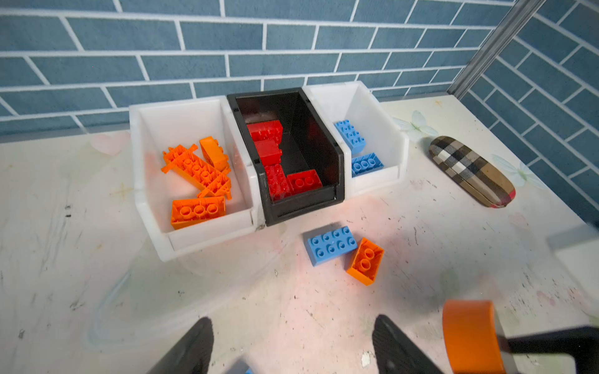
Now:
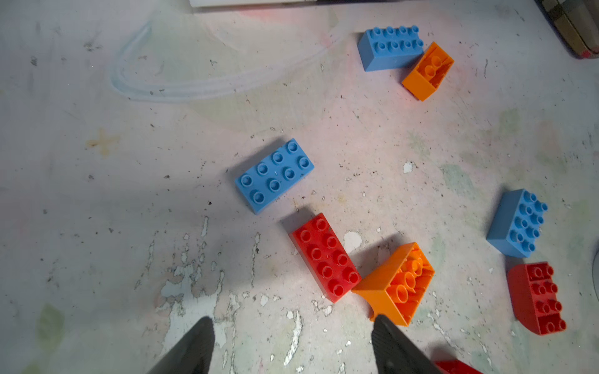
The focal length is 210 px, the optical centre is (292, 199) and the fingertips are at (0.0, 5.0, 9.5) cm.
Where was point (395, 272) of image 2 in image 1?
out of view
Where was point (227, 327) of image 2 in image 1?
out of view
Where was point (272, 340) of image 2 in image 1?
out of view
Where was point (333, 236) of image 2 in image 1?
out of view
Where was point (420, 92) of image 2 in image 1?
[362, 280]
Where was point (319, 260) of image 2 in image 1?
out of view
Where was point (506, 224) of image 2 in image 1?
out of view
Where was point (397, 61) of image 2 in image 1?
[338, 255]
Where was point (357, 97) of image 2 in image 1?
[309, 294]
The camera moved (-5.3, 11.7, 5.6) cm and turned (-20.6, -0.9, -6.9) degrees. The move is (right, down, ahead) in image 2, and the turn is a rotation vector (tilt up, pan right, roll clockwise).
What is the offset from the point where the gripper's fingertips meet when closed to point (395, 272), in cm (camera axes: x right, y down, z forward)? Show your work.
In image 1: out of view, so can't triangulate
Depth by eye ≈ 17.1 cm
Right of the camera ≈ 8.4 cm
Down from the camera ≈ 5.6 cm
From the fingertips = (right, down, depth) - fingertips = (8.4, 5.6, 17.1) - (0.0, 5.0, 9.5) = (8.4, 0.6, 7.6) cm
Between the fingers? no
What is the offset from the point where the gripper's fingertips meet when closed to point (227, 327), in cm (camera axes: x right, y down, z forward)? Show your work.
In image 1: out of view, so can't triangulate
Depth by eye ≈ 16.7 cm
Right of the camera ≈ -5.2 cm
Down from the camera ≈ 9.5 cm
From the fingertips = (right, down, depth) - fingertips = (-5.2, 9.5, 16.7) - (0.0, 5.0, 9.5) = (-5.2, 4.5, 7.2) cm
Between the fingers? no
